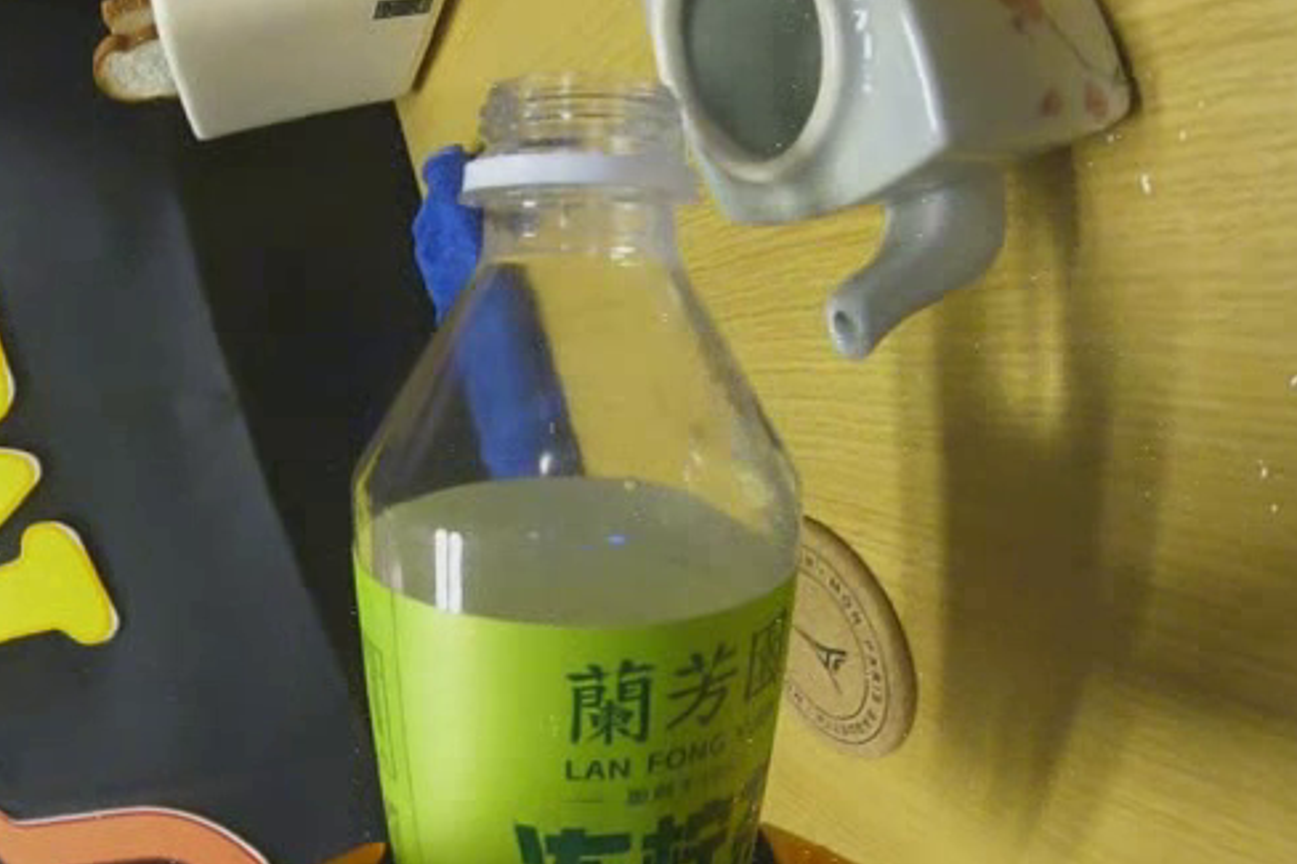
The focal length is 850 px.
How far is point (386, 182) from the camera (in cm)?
53.9
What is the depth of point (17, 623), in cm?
53.3
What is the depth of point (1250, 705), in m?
0.132
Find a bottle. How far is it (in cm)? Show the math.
Pixel: (578, 477)
Opposite edges: (360, 602), (788, 602)
Span in pixels = 788 - 360 = 428 px
Actual span ≈ 5.2 cm
Depth = focal length · actual span / span in pixels = 850 · 5.2 / 428 = 10.3 cm
